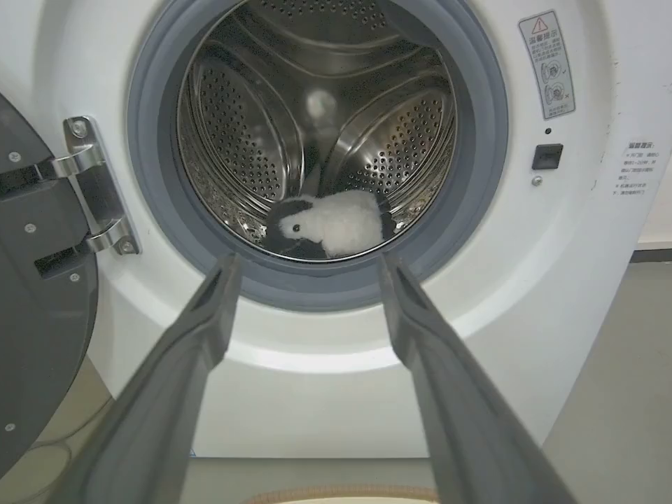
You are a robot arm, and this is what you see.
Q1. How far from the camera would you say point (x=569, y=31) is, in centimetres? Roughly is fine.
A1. Roughly 26 cm.

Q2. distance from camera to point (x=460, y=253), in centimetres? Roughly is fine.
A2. Roughly 36 cm.

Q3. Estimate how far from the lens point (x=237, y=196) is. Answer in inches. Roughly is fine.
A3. Roughly 19 in.

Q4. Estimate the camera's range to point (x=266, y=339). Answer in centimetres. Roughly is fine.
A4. Roughly 43 cm.

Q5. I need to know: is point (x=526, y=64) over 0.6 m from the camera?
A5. No.

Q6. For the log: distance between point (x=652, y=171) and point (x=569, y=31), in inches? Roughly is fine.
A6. Roughly 6 in.

